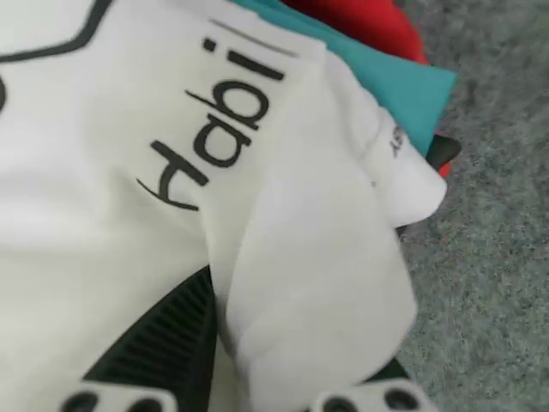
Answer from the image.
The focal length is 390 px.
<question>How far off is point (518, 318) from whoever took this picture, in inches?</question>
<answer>approx. 6.9 inches</answer>
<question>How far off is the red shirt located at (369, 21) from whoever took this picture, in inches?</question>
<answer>approx. 6.0 inches</answer>
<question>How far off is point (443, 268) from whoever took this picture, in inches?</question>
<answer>approx. 6.9 inches</answer>
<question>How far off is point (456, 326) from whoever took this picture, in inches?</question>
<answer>approx. 7.0 inches</answer>
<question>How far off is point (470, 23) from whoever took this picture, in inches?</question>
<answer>approx. 6.3 inches</answer>
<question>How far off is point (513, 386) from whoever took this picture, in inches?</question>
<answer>approx. 7.1 inches</answer>
